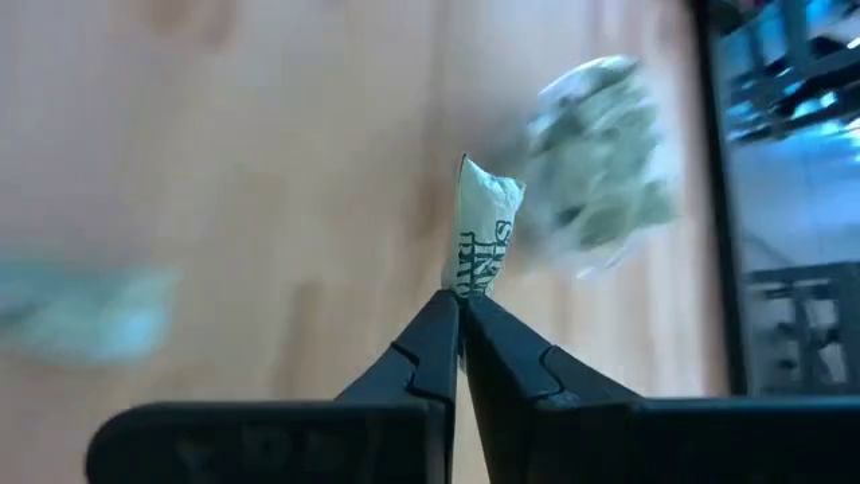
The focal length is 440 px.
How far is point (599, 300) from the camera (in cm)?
28.6
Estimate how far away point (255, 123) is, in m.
0.167
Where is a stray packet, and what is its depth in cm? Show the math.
Position in the image: (491, 194)
Edge pixels: (453, 223), (511, 233)
Apparent size = sqrt((511 - 453)^2 + (233 - 223)^2) = 59 px
Real size: about 1.5 cm
Depth = focal length * real size / apparent size = 440 * 1.5 / 59 = 11.2 cm
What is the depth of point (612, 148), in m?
0.227
